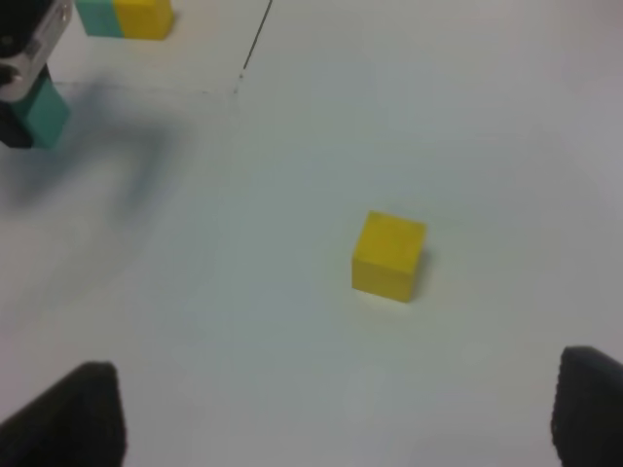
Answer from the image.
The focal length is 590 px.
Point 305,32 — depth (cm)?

58.2

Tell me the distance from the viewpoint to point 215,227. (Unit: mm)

434

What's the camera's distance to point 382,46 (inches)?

22.3

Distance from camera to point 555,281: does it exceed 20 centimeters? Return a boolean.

True

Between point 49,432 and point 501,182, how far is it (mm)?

411

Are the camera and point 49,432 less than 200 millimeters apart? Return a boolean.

True

